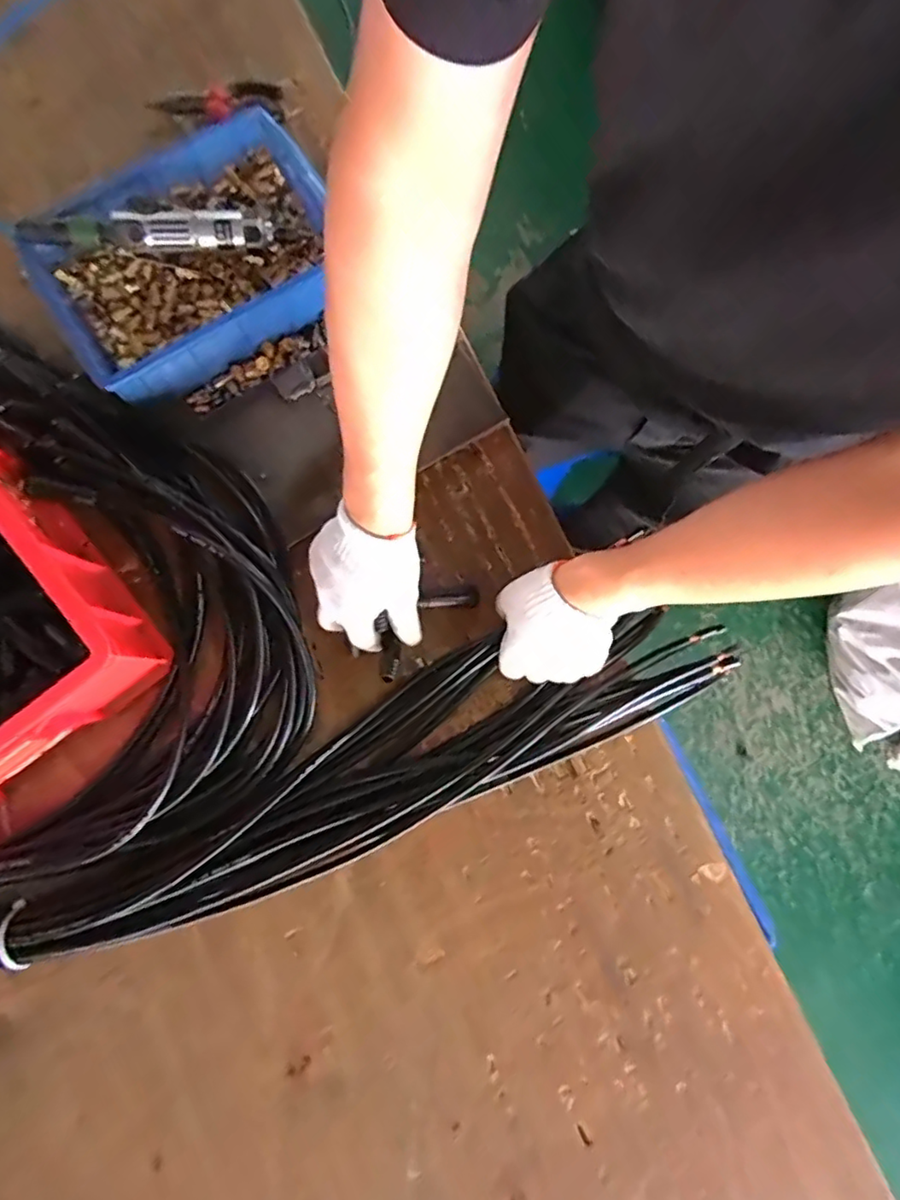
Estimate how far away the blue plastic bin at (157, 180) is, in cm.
63.8
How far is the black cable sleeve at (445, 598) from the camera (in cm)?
62.2
